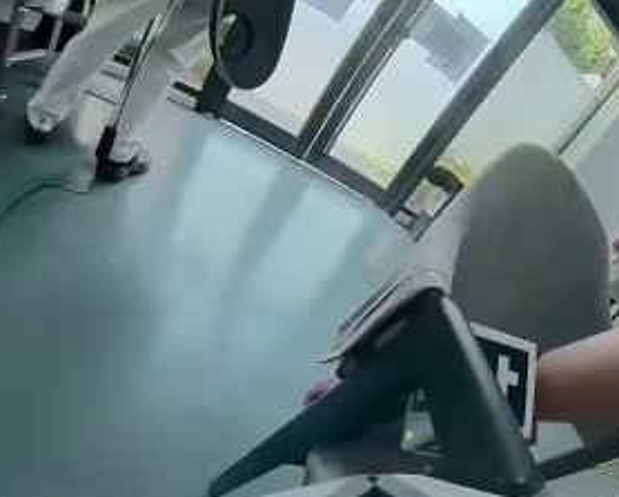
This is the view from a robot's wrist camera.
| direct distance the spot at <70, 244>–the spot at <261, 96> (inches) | 72.8 |
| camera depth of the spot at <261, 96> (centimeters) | 238.0 |
